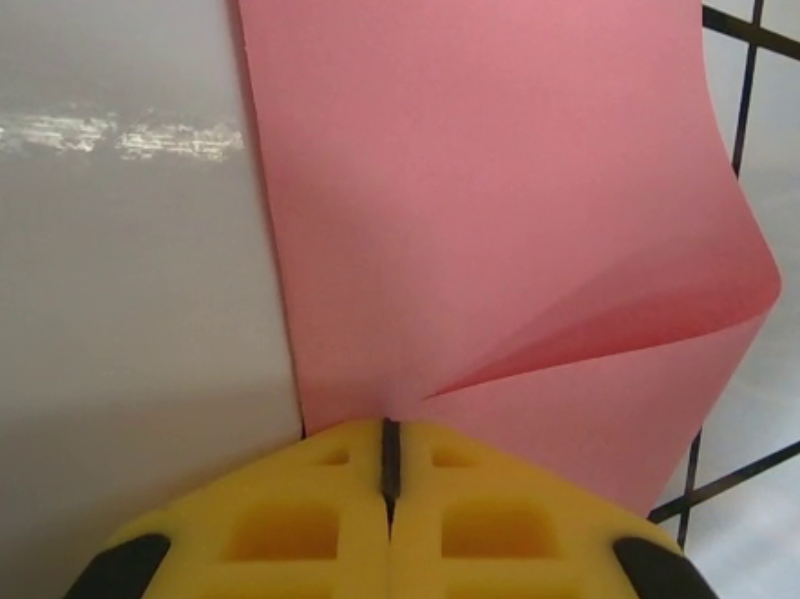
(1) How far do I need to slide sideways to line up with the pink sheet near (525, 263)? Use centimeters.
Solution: 2.1 centimeters to the right.
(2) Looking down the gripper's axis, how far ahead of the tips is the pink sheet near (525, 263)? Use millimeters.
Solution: 25 millimeters.
